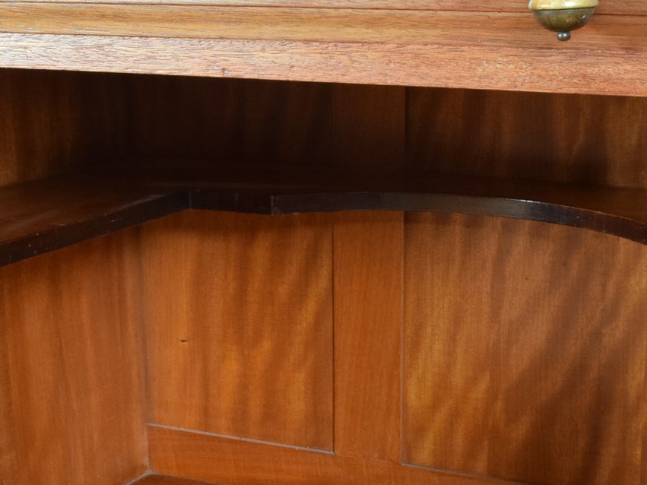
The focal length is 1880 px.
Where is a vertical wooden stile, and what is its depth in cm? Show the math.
Position in the image: (369, 280)
Edges: (369, 89), (369, 458)
Size in pixels = 458 - 89 = 369 px
Real size ≈ 25.0 cm
Distance = focal length × real size / size in pixels = 1880 × 25.0 / 369 = 127.4 cm
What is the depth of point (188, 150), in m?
1.304
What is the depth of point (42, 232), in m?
1.066
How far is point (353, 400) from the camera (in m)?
1.306
